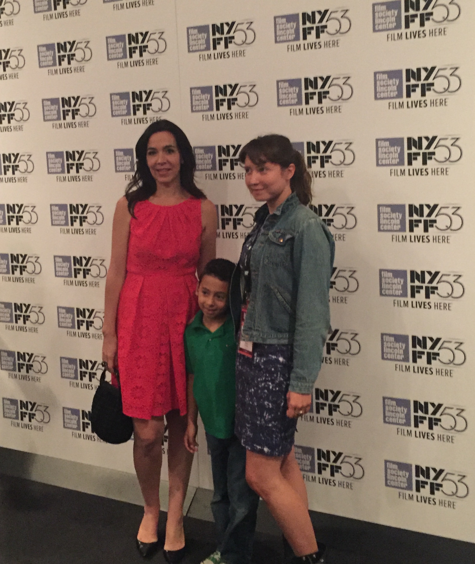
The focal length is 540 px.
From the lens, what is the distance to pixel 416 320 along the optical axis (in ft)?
6.61

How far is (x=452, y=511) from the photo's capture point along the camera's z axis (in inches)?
81.9

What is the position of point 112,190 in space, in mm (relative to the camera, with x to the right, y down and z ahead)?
(-567, -414, 2441)

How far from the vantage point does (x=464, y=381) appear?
1.98 metres

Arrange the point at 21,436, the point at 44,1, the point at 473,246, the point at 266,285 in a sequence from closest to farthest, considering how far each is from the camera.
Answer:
the point at 266,285 → the point at 473,246 → the point at 44,1 → the point at 21,436

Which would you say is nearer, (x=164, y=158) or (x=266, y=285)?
(x=266, y=285)

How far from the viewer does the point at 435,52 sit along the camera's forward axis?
184 cm

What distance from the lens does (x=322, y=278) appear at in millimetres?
1531

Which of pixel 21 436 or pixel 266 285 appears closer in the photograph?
pixel 266 285

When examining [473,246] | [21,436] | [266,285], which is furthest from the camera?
[21,436]

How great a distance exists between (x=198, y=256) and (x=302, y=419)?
2.68ft

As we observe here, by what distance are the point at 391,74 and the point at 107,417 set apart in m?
1.64

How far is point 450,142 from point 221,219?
0.92m

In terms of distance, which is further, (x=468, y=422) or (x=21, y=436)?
(x=21, y=436)

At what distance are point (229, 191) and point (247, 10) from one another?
0.69m

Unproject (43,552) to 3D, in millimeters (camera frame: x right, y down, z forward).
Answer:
(-770, 1074, 2139)

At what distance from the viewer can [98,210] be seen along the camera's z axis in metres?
2.48

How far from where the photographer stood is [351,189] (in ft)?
6.66

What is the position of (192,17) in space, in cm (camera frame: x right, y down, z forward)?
(-18, -106, 217)

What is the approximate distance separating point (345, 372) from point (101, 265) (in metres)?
1.22

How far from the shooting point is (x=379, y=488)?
7.14 ft

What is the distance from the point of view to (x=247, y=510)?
1.86 meters

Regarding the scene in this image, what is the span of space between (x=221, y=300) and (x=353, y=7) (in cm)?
115
